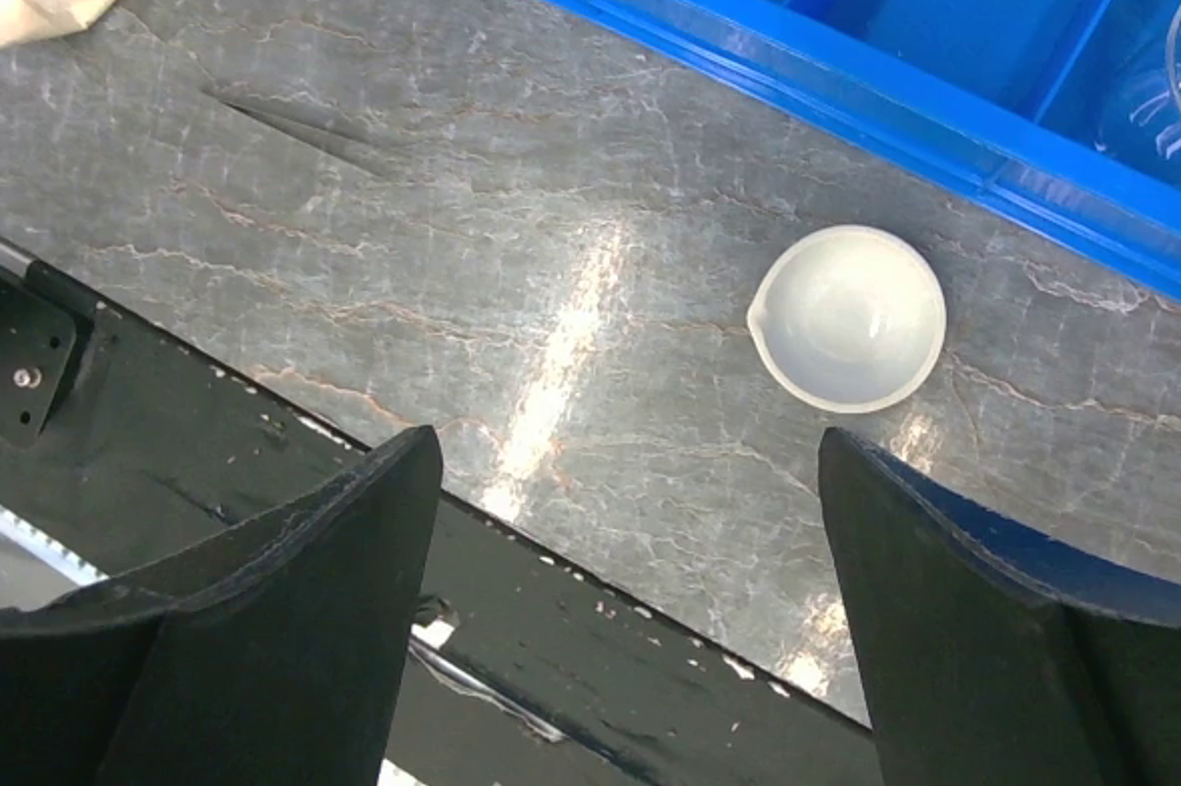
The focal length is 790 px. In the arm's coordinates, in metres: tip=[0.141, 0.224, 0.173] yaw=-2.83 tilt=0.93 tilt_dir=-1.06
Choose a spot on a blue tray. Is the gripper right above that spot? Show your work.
Blue tray: pixel (943, 9)
Going straight down, the gripper lands at: (737, 406)
Gap right in the image ≈ 0.079 m
Gap up in the image ≈ 0.146 m
Image right, in the arm's axes = (cos(yaw), sin(yaw)) = (cos(-2.83), sin(-2.83)) = (-0.952, -0.307)
Image up, in the arm's axes = (-sin(yaw), cos(yaw)) = (0.307, -0.952)
Move = gap right · image right + gap up · image up = 0.079 · (-0.952, -0.307) + 0.146 · (0.307, -0.952) = (-0.030, -0.163) m
New position = tip + move = (0.141, 0.224) + (-0.030, -0.163) = (0.111, 0.061) m
Length of the move = √((-0.030)² + (-0.163)²) = 0.166 m
Lined up (within 0.02 m)? 0.166 ≥ 0.02, so no
